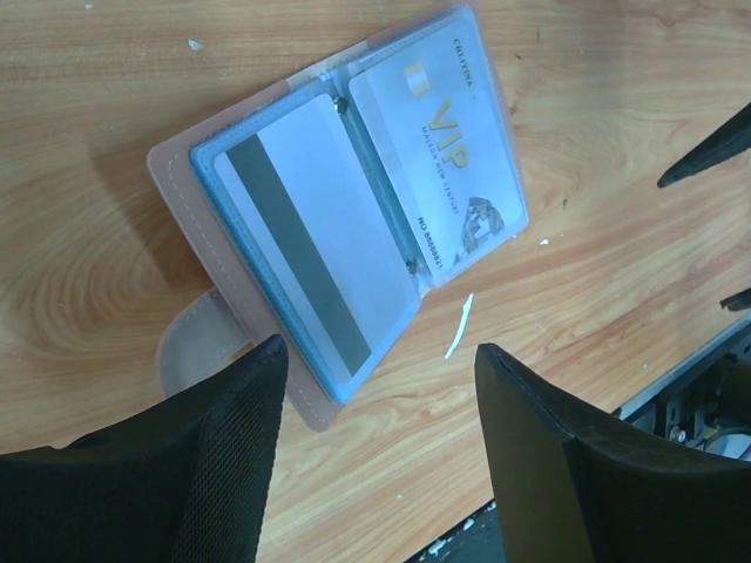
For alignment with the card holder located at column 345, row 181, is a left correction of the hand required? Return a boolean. True
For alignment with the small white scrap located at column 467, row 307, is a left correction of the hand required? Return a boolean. False
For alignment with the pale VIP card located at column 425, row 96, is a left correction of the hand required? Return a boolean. False
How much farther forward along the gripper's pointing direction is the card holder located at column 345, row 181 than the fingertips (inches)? About 2.2 inches, forward only.
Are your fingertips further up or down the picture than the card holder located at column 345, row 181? The fingertips are further down in the picture.
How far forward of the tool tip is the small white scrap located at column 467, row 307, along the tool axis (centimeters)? 6.9 centimeters ahead.
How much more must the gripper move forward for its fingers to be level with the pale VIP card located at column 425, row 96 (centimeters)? Around 9.4 centimeters forward.
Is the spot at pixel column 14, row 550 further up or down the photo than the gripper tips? In the photo, the spot at pixel column 14, row 550 appears further down.
